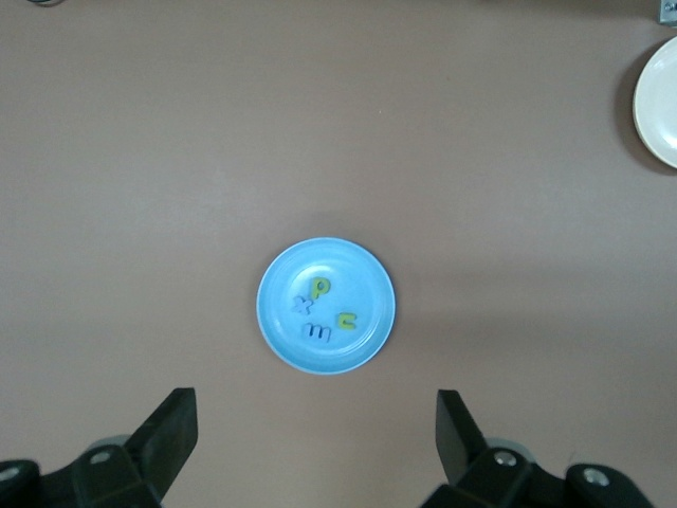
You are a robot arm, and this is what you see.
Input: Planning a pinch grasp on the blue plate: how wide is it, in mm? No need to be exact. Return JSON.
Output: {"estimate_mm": 199}
